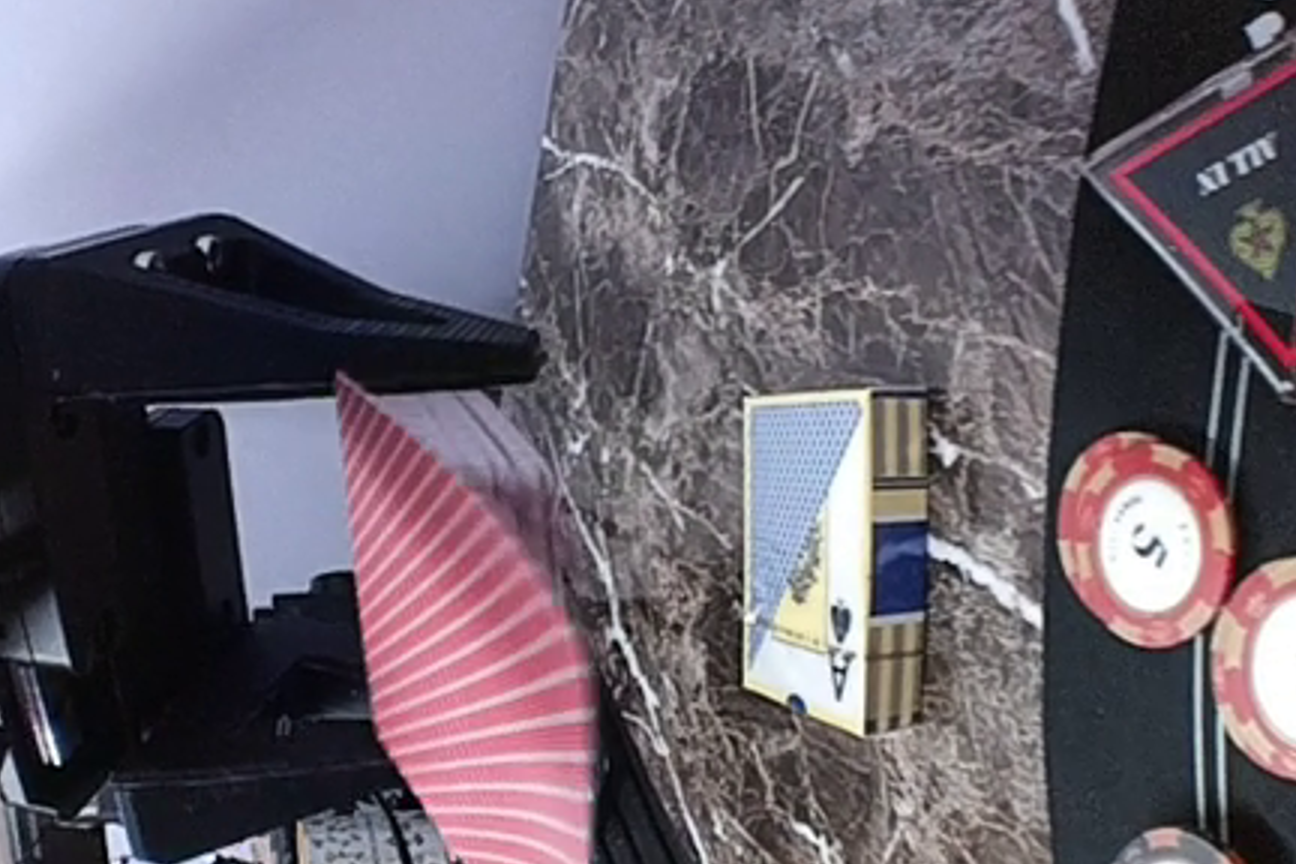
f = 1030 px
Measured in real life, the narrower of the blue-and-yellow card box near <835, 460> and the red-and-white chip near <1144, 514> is the red-and-white chip.
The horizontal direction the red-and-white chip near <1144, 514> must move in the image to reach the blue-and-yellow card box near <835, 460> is left.
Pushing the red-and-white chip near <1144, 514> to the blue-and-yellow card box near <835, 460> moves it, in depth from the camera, farther
